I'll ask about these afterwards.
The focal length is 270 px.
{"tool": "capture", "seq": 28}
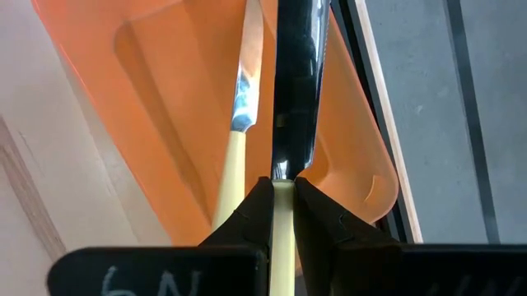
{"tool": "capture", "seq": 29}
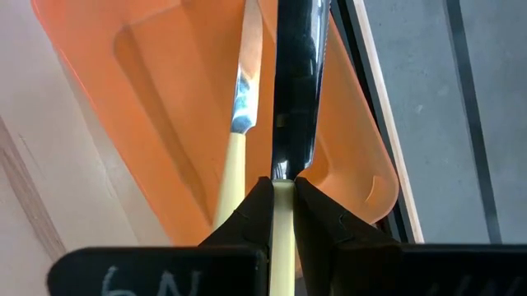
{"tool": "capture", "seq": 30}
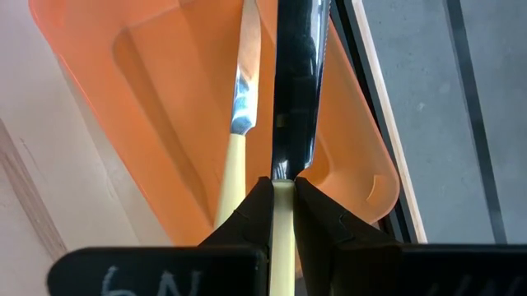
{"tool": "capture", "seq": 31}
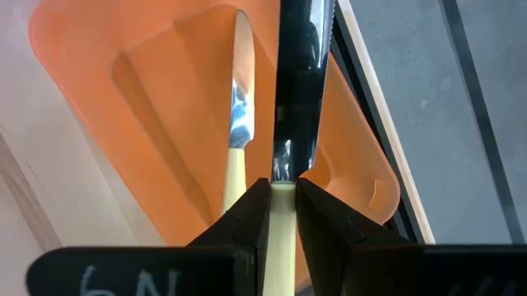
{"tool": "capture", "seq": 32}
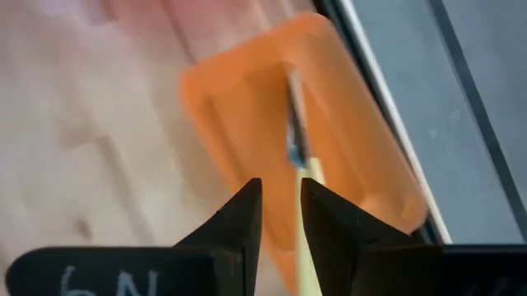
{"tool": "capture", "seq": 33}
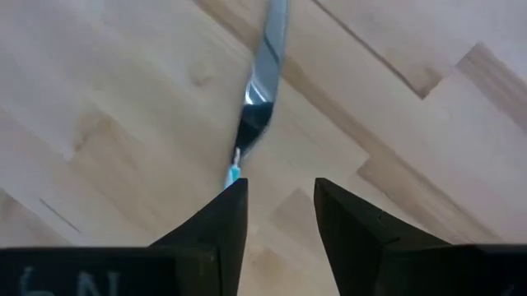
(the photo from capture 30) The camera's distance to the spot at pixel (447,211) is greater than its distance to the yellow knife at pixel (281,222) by 112 cm.
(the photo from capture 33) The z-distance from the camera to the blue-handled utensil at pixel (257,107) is 16 cm.
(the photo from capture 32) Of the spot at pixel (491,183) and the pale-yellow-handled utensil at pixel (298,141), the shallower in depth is the pale-yellow-handled utensil at pixel (298,141).
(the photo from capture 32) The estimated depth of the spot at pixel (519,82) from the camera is 129 cm.
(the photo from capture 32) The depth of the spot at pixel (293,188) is 26 cm.
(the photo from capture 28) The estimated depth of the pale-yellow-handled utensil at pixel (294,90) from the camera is 10 cm.
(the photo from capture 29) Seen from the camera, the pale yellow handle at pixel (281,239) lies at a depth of 10 cm.
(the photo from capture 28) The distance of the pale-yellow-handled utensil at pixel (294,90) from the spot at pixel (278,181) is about 4 cm.
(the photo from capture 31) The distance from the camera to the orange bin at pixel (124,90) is 19 cm.
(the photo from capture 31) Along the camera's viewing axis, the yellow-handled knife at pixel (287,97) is 10 cm out.
